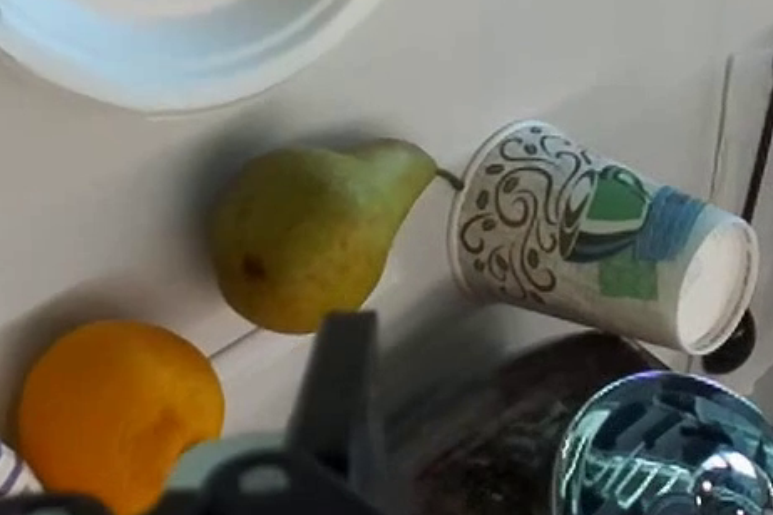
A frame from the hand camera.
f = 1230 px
How wide does the patterned paper cup near (593, 246) measure?
[A] 7.0 cm
[B] 16.1 cm
[C] 10.6 cm
[D] 4.6 cm
A
how long is the thing, the patterned paper cup near (593, 246)
[A] 6.8 cm
[B] 13.3 cm
B
Would the pear go between two walls 2 cm apart?
[A] Yes
[B] No
B
How far is the pear from where the picture was taken?
[A] 10.9 cm
[B] 5.6 cm
[C] 21.4 cm
[D] 41.9 cm
D
The patterned paper cup near (593, 246) and the pear near (312, 209): distance?
[A] 23.9 cm
[B] 8.0 cm
[C] 13.8 cm
[D] 41.2 cm
C
